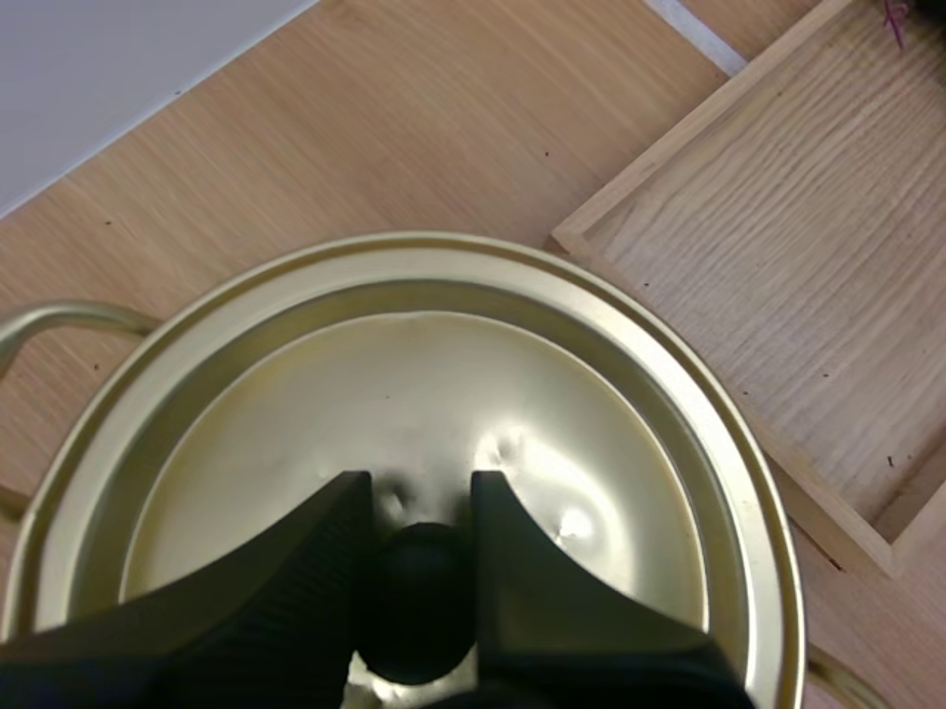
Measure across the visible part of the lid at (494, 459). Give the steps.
True size: about 16.2 cm
Edges: (79, 421), (774, 486)
Size in pixels = sqrt((774 - 79)^2 + (486 - 421)^2) = 698 px
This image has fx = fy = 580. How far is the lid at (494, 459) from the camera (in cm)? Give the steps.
Distance = focal length * true size / size in pixels = 580 * 16.2 / 698 = 13.5 cm
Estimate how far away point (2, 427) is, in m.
0.20
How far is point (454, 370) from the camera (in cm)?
14.1
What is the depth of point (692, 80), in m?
0.25
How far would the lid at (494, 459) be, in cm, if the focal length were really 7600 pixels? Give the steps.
Distance = focal length * true size / size in pixels = 7600 * 16.2 / 698 = 176.4 cm
